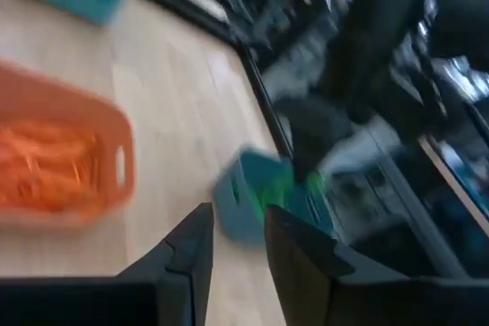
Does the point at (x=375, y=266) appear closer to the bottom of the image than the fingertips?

Yes.

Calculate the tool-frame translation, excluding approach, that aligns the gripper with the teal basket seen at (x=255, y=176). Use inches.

To line the gripper up with the teal basket seen at (x=255, y=176) in its own frame, it should move 1.9 inches to the right and 3.7 inches down.

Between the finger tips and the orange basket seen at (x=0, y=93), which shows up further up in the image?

In the image, the orange basket seen at (x=0, y=93) appears further up.

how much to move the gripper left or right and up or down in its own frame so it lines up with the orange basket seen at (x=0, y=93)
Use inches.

Shift 6.4 inches to the left and 1.2 inches up.

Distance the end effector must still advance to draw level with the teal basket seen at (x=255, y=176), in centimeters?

26.4 centimeters forward.

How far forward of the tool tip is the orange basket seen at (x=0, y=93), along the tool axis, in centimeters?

About 11.9 centimeters, forward only.

